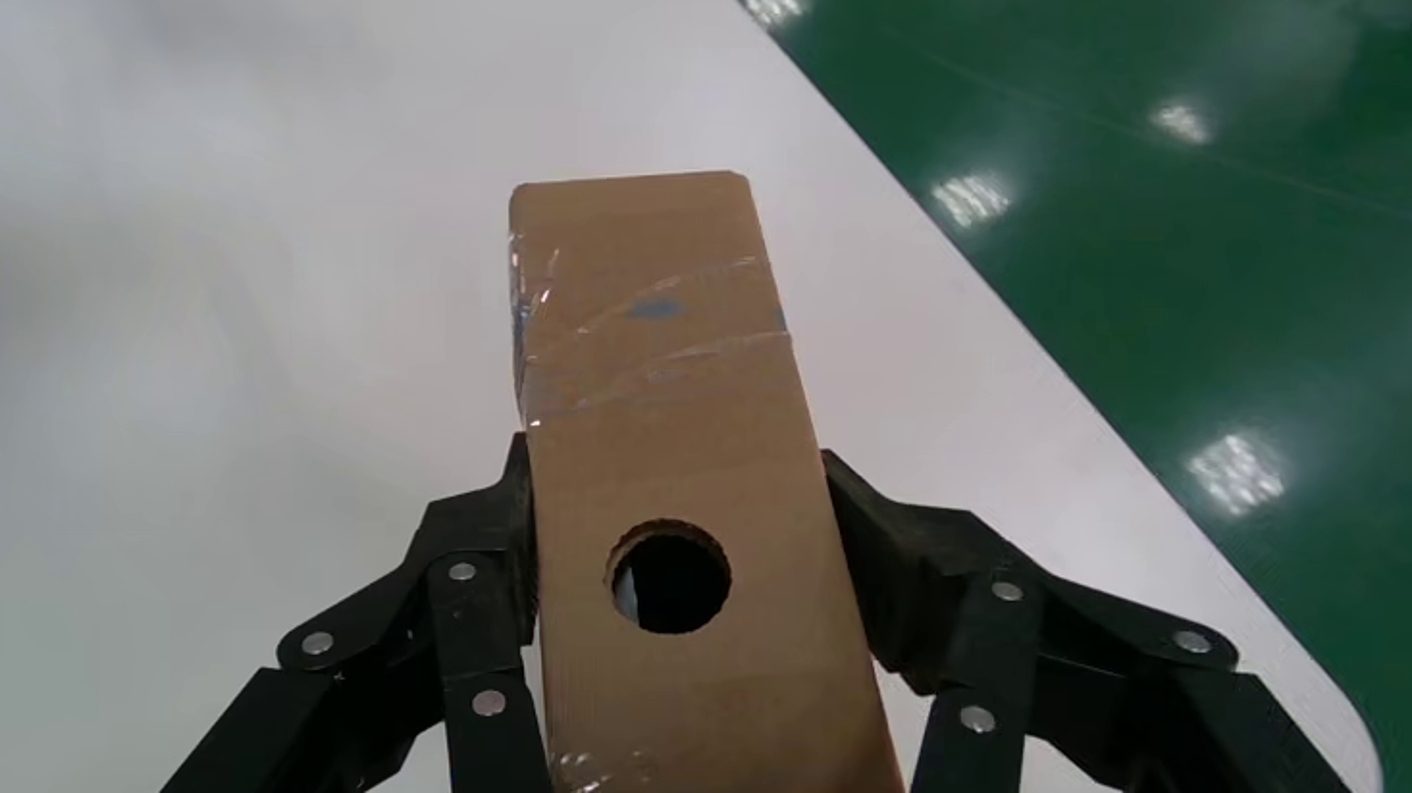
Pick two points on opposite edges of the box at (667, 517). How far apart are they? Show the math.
Real span ≈ 4.8 cm
Opposite edges: (539, 529), (830, 504)
Span in the image = √((830 - 539)² + (529 - 504)²) = 292 px
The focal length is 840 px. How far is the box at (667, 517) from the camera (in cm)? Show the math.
Depth = focal length · real span / span in the image = 840 · 4.8 / 292 = 13.8 cm
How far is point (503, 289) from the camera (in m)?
0.469
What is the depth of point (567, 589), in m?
0.131
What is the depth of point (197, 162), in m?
0.506
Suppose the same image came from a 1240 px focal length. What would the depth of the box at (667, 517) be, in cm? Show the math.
Depth = focal length · real span / span in the image = 1240 · 4.8 / 292 = 20.4 cm
